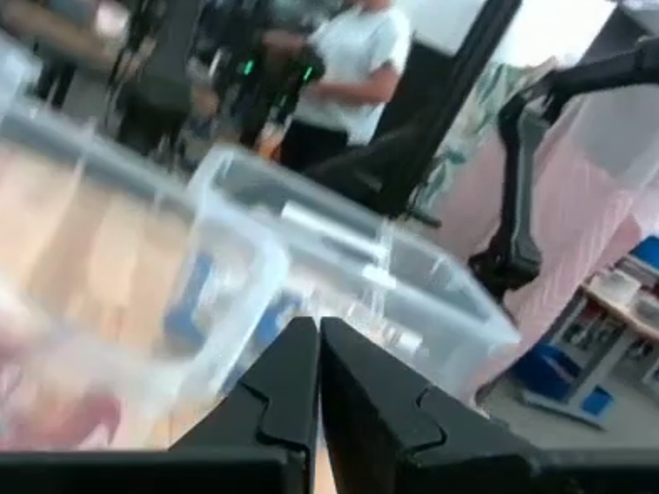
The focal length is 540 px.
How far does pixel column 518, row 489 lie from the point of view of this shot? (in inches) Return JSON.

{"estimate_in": 1.5}

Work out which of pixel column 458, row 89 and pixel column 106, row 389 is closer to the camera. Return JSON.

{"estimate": "pixel column 106, row 389"}

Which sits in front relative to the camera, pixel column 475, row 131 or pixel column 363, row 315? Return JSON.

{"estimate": "pixel column 363, row 315"}

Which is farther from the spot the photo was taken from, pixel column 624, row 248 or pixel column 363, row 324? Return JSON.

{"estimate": "pixel column 624, row 248"}

